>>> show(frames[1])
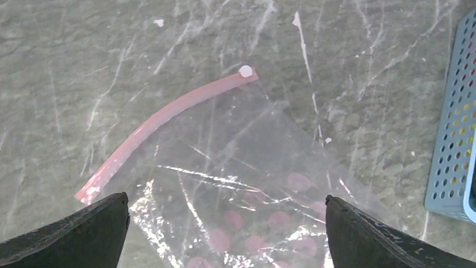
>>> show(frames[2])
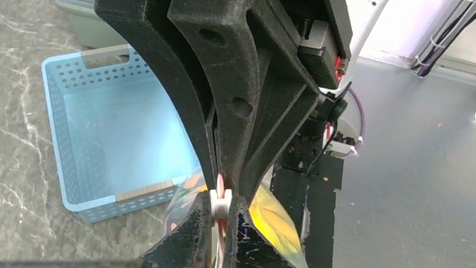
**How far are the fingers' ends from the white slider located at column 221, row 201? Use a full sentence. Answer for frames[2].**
The distance from the fingertips to the white slider located at column 221, row 201 is 1.7 centimeters.

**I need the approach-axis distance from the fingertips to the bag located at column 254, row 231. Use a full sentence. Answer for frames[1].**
For the fingertips to be even with the bag located at column 254, row 231, the arm must advance 11.0 centimeters.

